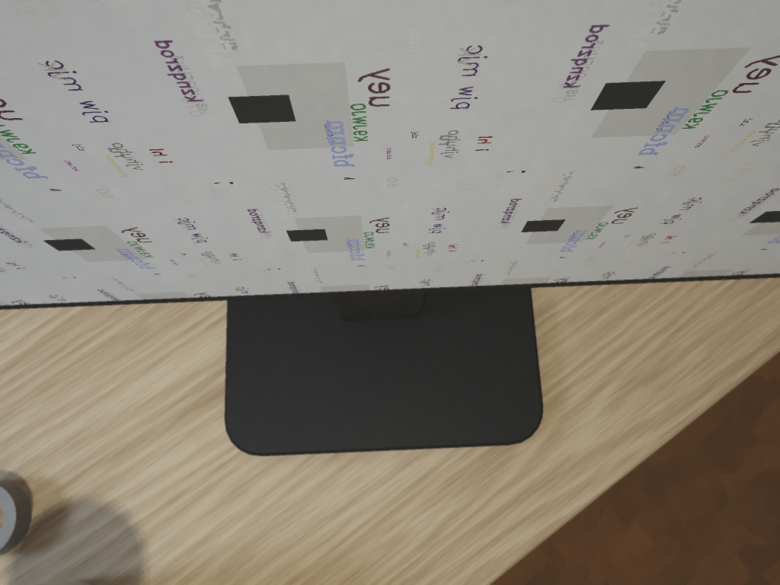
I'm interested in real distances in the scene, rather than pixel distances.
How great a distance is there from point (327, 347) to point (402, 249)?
19.0 cm

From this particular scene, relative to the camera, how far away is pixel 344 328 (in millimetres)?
458

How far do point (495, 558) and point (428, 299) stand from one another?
0.180 metres

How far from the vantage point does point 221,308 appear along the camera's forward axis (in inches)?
18.57

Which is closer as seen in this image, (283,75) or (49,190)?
(283,75)

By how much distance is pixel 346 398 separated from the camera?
17.51 inches

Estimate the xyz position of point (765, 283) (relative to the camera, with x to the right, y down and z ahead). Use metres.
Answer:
(0.278, -0.006, 0.477)

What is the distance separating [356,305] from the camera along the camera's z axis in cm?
41.4

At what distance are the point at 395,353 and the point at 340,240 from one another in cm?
20.0

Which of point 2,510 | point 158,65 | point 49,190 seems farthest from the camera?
point 2,510

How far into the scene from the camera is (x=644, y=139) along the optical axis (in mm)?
192

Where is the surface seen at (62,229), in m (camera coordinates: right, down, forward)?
(-0.122, -0.023, 0.240)

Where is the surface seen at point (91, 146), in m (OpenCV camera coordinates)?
(-0.084, -0.041, 0.181)

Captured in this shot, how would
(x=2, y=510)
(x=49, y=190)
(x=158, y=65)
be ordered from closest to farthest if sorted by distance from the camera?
(x=158, y=65)
(x=49, y=190)
(x=2, y=510)

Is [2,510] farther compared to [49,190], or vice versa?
[2,510]

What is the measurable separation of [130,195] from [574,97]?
0.469 ft

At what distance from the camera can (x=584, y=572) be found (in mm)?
1221

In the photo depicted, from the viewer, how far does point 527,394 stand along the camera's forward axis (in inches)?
17.55

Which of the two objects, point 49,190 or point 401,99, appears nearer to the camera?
point 401,99

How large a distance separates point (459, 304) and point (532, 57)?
12.57 inches

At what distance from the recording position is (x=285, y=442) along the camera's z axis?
437 mm

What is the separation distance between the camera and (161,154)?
18.7 cm
